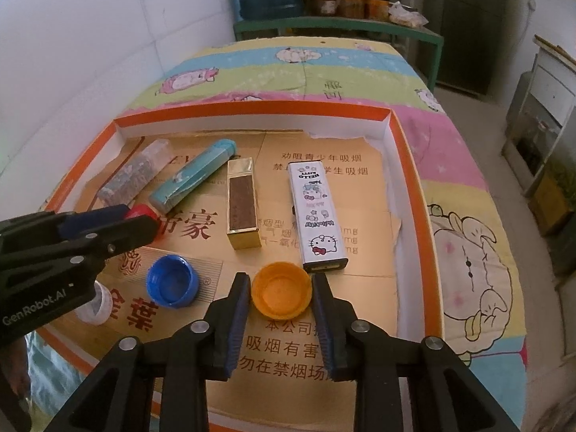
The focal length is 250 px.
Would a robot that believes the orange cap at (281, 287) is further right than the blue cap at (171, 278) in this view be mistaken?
No.
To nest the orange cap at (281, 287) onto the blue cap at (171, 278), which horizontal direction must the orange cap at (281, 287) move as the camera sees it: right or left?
Left.
